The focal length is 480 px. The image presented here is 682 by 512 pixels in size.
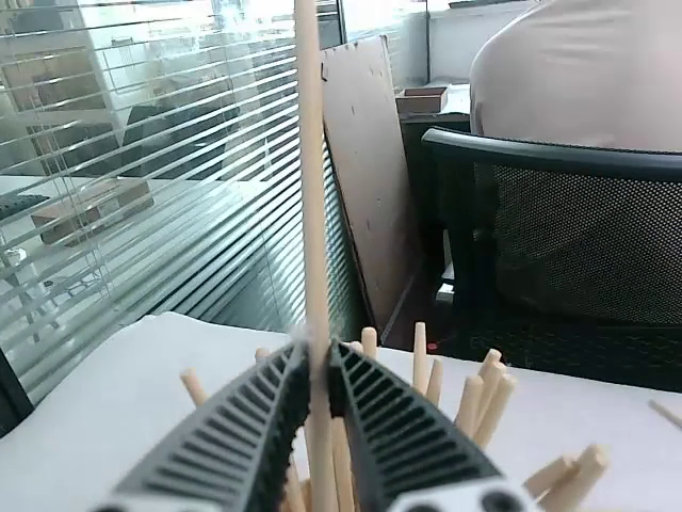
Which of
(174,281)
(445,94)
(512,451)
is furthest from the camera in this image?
(445,94)

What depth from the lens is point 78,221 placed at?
0.54 meters

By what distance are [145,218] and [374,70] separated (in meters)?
0.81

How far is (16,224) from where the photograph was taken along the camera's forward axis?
1.572 ft

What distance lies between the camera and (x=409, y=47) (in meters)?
1.64

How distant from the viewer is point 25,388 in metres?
0.47

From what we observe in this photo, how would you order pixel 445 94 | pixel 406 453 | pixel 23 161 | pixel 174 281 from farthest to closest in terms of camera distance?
1. pixel 445 94
2. pixel 174 281
3. pixel 23 161
4. pixel 406 453

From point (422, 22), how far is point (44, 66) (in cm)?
153.3

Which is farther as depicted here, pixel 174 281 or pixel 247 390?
pixel 174 281

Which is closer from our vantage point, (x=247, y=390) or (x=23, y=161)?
(x=247, y=390)

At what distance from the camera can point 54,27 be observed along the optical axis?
503mm

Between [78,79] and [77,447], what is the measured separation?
1.247 feet

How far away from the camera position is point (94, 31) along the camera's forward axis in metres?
0.55

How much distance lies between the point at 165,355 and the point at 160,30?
0.42 meters

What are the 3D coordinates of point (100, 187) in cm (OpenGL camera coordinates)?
(-26.6, 7.4, -56.3)

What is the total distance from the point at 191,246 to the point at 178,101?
7.92 inches

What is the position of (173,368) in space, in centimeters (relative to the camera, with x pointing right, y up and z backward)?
(-14.9, -11.1, -46.0)

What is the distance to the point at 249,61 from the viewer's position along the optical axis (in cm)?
81.0

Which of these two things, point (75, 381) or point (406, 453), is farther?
point (75, 381)

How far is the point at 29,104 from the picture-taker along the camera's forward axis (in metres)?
0.48

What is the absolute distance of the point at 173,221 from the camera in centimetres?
66.5

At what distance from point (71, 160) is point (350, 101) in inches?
27.55

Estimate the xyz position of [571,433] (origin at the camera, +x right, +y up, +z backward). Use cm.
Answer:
(17.8, -13.5, -35.9)
